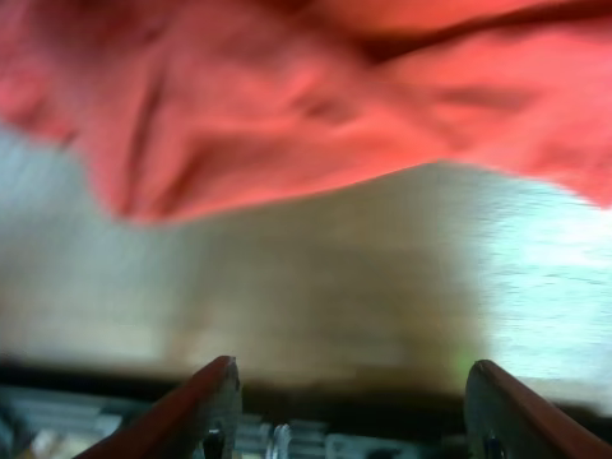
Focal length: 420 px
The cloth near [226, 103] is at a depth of 17.9 centimeters.
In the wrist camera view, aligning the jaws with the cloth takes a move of 5.5 centimeters to the left and 4.6 centimeters up.
